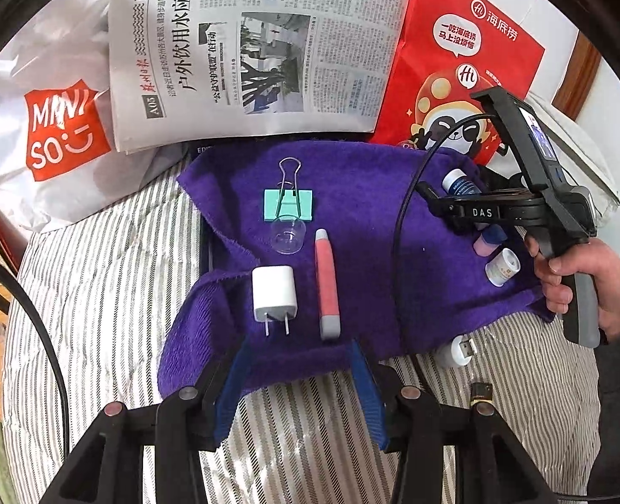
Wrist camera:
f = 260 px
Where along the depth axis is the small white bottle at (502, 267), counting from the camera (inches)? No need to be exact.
8 inches

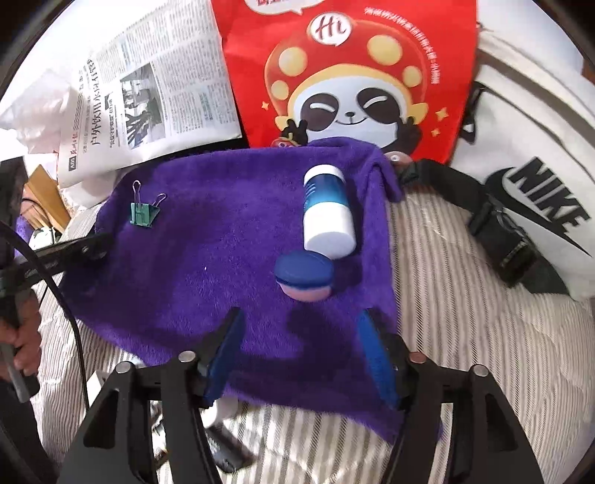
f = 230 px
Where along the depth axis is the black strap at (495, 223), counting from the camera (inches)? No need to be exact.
6 inches

